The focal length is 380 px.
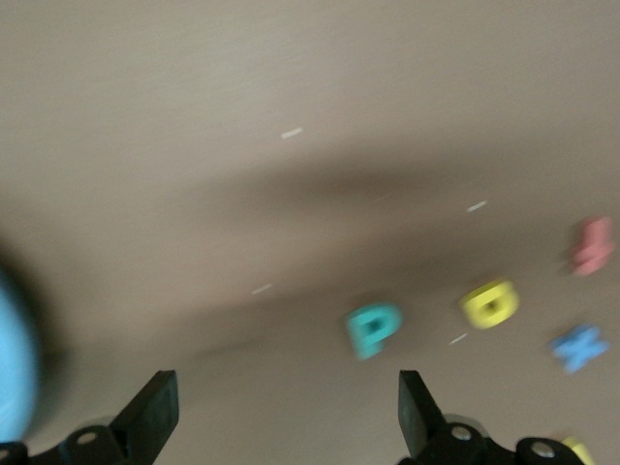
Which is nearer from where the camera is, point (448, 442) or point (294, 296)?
point (448, 442)

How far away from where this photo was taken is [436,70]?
0.195 metres

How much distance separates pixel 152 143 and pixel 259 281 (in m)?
0.097

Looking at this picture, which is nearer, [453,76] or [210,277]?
[453,76]

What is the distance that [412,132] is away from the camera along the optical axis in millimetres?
203

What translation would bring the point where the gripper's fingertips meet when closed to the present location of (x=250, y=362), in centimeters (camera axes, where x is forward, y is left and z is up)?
(7.7, 3.0, -1.9)

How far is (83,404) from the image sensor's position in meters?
0.245

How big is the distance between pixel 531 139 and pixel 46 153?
0.870 ft

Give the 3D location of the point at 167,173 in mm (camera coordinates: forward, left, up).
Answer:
(206, 80, 35)

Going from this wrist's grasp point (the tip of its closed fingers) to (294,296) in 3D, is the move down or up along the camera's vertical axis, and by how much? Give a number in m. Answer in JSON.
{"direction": "up", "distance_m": 0.026}

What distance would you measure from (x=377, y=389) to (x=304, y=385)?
0.049m

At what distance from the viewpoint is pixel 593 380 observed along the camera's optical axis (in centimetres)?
25.3

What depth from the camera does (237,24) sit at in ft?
0.611

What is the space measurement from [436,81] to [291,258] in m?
0.125

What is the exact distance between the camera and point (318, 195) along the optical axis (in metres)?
0.212

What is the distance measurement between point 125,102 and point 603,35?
25.0 centimetres

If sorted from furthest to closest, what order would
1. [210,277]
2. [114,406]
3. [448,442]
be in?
[114,406] > [210,277] > [448,442]

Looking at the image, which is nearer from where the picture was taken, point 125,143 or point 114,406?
point 125,143

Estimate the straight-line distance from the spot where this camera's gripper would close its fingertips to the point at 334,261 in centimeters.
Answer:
7.9

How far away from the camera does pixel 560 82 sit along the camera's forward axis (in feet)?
0.650

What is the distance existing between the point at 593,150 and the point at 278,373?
22.9 centimetres

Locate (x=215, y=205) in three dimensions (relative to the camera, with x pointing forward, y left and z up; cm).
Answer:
(21.2, 5.5, 1.7)

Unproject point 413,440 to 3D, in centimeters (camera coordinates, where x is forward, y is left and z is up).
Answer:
(12.7, -3.4, -6.9)

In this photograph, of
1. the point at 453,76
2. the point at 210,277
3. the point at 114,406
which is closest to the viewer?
the point at 453,76

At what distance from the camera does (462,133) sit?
0.670ft

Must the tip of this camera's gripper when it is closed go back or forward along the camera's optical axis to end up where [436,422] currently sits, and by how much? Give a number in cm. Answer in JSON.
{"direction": "back", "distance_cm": 5.1}

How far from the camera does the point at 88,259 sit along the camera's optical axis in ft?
0.714
